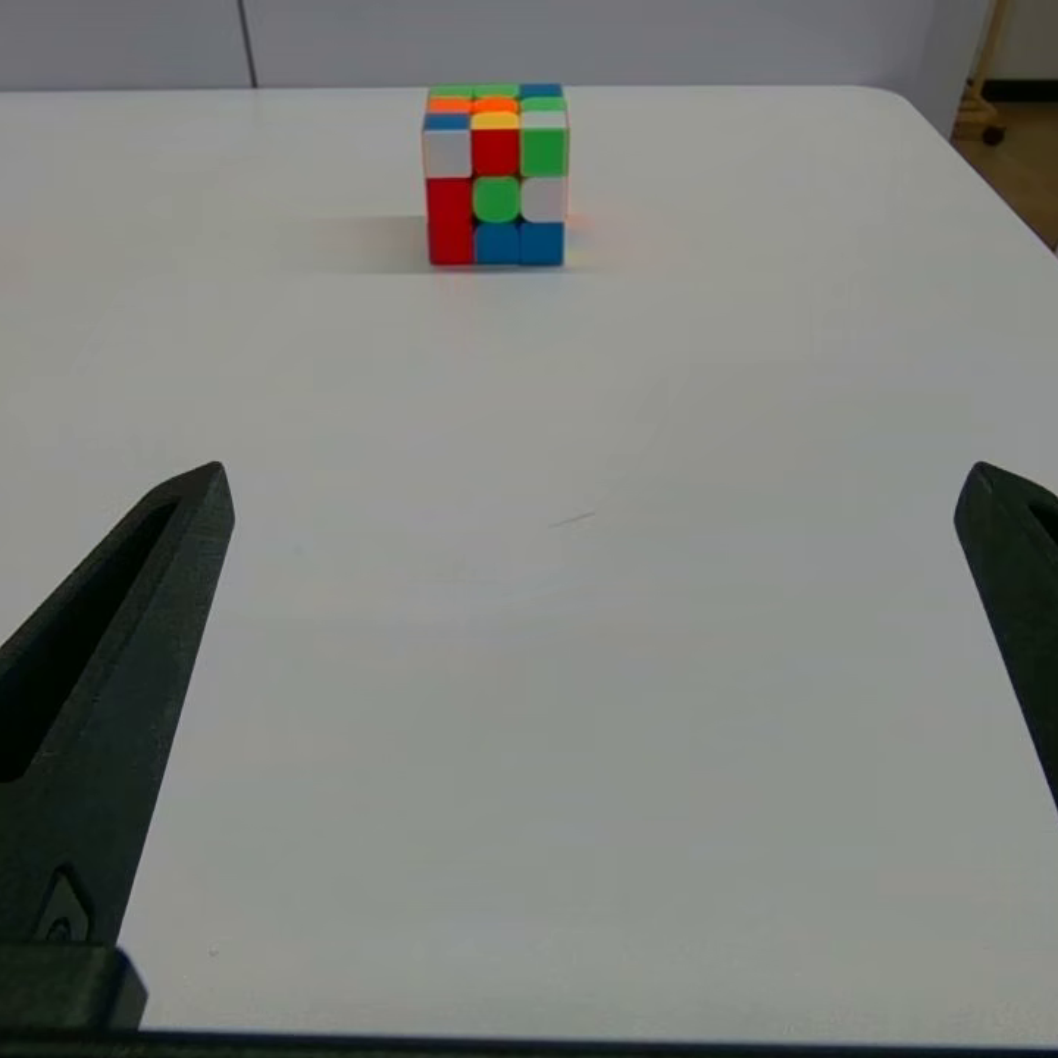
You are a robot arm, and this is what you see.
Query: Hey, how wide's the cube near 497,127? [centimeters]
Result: 6.1 centimeters.
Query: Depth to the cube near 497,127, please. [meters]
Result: 0.395 meters.
